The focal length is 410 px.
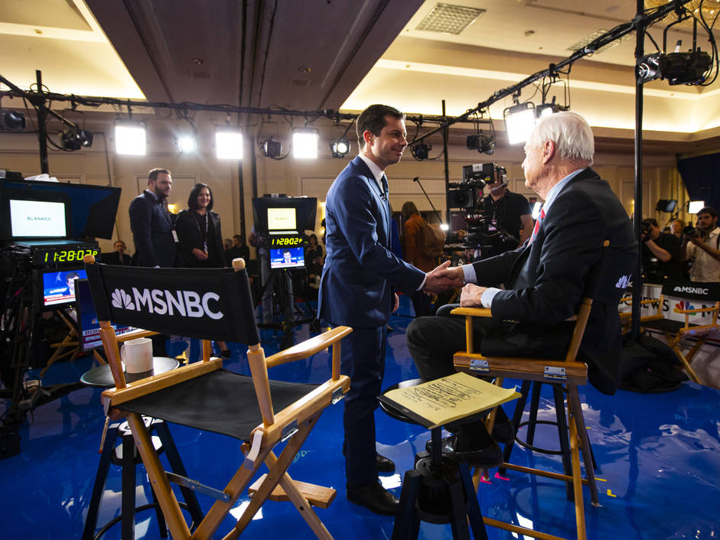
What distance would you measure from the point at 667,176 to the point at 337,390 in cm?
1527

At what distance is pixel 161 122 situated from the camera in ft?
27.4

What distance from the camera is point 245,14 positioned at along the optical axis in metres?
4.33

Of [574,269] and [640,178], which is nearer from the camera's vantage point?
[574,269]

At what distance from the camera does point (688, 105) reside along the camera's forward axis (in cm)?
1093

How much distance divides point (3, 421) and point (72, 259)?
3.13 ft

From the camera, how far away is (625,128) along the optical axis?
400 inches

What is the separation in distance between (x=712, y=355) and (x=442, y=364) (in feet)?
10.0

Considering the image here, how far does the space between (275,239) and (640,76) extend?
11.5ft

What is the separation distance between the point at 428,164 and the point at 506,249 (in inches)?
278

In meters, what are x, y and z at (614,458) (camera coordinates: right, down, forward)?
(1.25, 0.93, 2.02)

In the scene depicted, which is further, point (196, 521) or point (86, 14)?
point (86, 14)

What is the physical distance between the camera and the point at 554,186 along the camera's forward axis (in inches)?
59.5

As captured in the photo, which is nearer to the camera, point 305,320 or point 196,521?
point 196,521

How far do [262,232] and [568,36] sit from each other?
21.2ft

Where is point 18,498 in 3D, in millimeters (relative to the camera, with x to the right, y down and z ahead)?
(-1512, 1013, 1848)

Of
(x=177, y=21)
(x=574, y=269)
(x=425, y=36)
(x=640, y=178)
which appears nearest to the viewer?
(x=574, y=269)

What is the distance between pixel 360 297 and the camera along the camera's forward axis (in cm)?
166

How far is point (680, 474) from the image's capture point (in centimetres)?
187

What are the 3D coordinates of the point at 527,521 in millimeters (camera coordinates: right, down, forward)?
(648, 972, 1592)

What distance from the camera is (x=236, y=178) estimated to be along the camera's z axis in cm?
917

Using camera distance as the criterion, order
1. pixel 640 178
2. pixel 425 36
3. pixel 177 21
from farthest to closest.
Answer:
pixel 425 36, pixel 177 21, pixel 640 178

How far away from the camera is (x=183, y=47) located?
4.97 m
